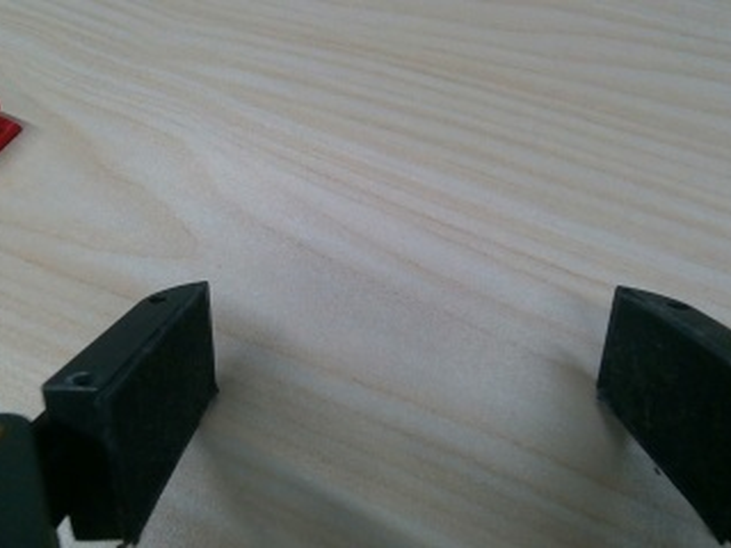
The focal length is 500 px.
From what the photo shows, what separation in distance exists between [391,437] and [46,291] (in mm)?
84

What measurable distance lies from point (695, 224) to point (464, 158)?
58 mm

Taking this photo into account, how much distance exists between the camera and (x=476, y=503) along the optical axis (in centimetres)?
9.1

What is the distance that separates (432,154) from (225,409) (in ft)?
0.268

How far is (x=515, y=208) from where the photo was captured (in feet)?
0.405

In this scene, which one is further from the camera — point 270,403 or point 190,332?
point 270,403

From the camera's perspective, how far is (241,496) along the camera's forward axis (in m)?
0.091

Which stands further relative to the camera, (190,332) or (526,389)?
(526,389)

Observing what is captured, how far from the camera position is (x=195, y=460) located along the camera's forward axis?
0.308 ft

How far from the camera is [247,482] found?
9.2 centimetres

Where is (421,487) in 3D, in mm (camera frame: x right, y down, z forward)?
(10, 39, 92)

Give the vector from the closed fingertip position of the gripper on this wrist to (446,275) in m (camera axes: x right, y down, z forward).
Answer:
(0.011, -0.006, 0.002)

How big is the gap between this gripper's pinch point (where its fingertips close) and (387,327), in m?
0.008

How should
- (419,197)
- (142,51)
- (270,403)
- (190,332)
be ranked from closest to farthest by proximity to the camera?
(190,332) < (270,403) < (419,197) < (142,51)

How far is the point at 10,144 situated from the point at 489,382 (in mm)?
138

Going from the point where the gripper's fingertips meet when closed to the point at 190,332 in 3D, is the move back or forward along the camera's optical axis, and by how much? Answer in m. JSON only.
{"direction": "back", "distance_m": 0.035}

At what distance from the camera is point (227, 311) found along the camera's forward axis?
10.9 cm

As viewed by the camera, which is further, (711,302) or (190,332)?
(711,302)

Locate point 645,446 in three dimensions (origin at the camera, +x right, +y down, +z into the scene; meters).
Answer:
(0.045, 0.028, 0.080)

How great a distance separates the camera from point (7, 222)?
12.0cm

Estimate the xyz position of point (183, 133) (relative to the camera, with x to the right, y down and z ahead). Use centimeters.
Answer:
(-5.0, -3.9, 13.5)

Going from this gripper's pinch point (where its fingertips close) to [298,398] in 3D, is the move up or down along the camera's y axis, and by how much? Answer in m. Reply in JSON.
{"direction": "down", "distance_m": 0.019}

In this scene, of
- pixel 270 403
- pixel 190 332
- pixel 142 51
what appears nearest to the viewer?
pixel 190 332

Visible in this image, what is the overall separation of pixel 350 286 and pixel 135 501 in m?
0.062

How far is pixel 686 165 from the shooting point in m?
0.131

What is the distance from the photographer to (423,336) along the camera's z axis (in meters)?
0.107

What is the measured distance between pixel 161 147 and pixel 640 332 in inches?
4.75
